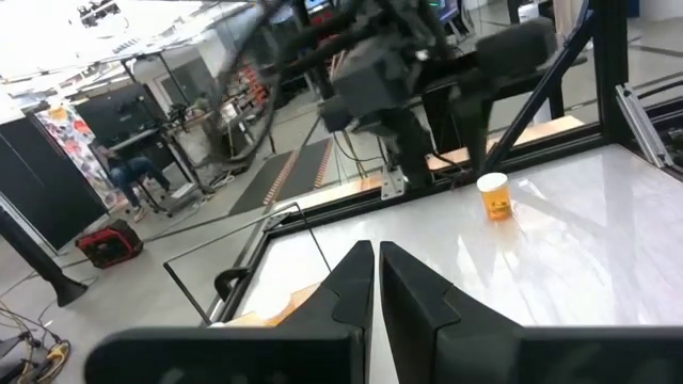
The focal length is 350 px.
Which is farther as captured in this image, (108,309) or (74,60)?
(74,60)

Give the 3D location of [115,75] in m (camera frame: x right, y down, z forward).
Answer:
(-2.807, -1.474, 4.198)

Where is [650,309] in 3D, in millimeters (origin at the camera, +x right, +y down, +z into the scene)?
(316, 118, 354)

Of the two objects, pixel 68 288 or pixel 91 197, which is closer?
pixel 68 288

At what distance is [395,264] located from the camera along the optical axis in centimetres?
8.6

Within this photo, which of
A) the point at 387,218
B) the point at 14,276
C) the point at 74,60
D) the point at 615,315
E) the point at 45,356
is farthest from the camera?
the point at 74,60

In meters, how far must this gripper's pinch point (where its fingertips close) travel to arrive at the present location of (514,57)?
0.170

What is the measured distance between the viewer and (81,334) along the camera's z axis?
249.5 centimetres

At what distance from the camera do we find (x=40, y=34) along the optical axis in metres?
3.807

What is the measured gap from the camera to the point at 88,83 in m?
4.096

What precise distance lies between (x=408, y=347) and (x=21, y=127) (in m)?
5.034

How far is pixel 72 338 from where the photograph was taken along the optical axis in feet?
8.207

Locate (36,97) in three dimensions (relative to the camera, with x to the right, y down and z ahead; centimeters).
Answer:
(-348.1, -110.5, 386.8)

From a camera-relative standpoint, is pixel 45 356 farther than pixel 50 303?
No

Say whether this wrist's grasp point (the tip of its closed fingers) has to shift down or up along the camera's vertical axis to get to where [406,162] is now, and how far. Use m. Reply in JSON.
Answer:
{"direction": "up", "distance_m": 0.047}

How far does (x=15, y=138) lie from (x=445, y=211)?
4.717 meters

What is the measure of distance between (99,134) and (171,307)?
233.2cm

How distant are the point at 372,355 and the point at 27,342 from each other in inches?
125.44

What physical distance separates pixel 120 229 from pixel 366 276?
3.941m

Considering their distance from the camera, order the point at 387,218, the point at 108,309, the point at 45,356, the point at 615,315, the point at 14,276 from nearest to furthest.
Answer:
the point at 615,315 → the point at 387,218 → the point at 45,356 → the point at 108,309 → the point at 14,276

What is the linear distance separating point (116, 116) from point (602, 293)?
4.392 meters

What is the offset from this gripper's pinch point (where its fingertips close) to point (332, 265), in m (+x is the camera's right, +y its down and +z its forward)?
(-0.032, 0.109, 0.524)

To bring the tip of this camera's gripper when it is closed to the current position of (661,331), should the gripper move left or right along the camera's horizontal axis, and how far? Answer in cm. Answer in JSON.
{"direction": "right", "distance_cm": 2.3}

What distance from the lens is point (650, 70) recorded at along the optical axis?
2.623m

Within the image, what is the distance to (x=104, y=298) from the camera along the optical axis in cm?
288.3

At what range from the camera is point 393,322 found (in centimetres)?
8.4

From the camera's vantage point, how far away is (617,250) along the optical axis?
1.410 feet
